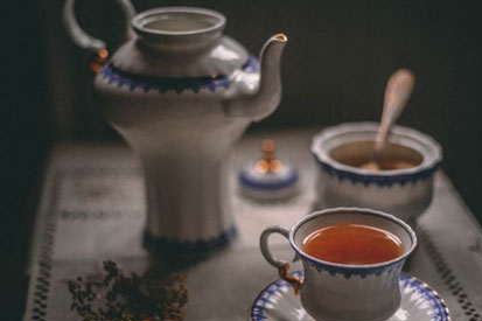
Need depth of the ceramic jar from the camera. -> Looks like 891 millimetres.
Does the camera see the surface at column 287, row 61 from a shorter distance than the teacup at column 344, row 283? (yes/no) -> no
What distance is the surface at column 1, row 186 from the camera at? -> The camera is 1216 millimetres from the surface at column 1, row 186.
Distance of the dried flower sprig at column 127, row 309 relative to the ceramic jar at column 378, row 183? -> approx 228 millimetres
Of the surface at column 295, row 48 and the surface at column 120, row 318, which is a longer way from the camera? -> the surface at column 295, row 48
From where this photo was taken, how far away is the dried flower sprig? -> About 843 millimetres from the camera.
